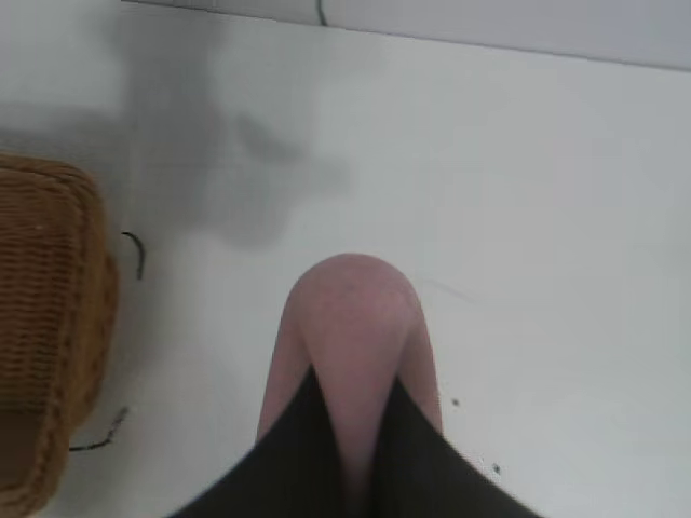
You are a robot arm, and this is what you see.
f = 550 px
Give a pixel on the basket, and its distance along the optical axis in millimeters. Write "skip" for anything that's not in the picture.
<49, 323>, 383 millimeters
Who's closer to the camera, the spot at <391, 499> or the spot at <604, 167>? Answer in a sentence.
Of the two, the spot at <391, 499> and the spot at <604, 167>, the one nearest the camera is the spot at <391, 499>.
